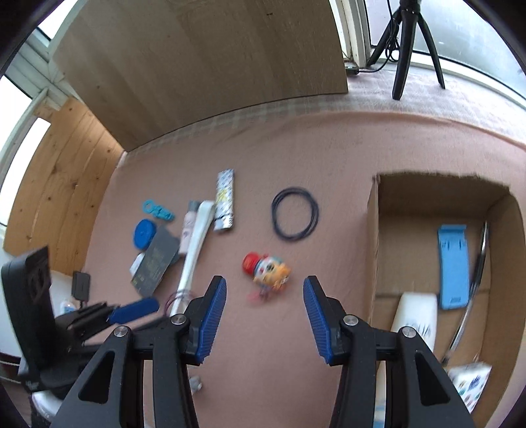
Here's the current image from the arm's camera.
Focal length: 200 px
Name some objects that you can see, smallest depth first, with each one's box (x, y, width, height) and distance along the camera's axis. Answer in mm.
- white plastic bottle: [373, 292, 65, 136], 120 mm
- colorful toy figure: [243, 252, 48, 47], 185 mm
- black cable ring: [271, 187, 48, 54], 218 mm
- white plastic stick: [170, 201, 45, 115], 233 mm
- white plastic bottle: [179, 200, 21, 55], 242 mm
- blue bottle cap: [133, 219, 23, 32], 277 mm

